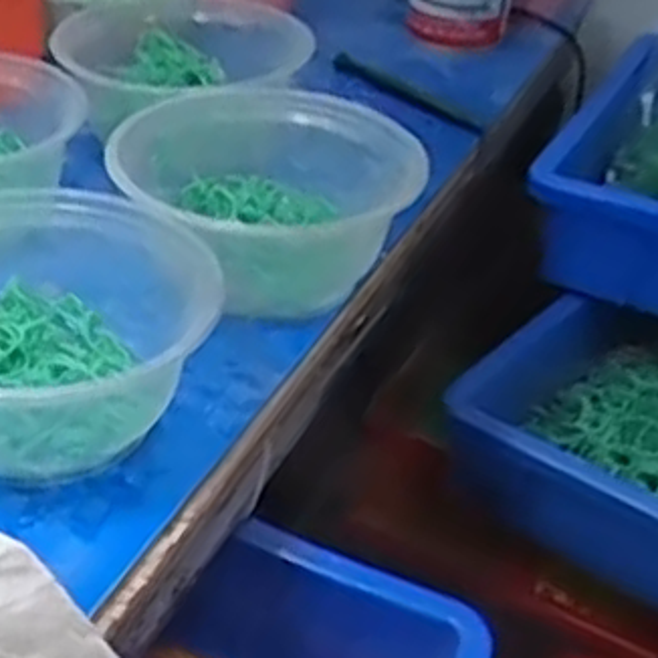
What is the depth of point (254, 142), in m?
0.504
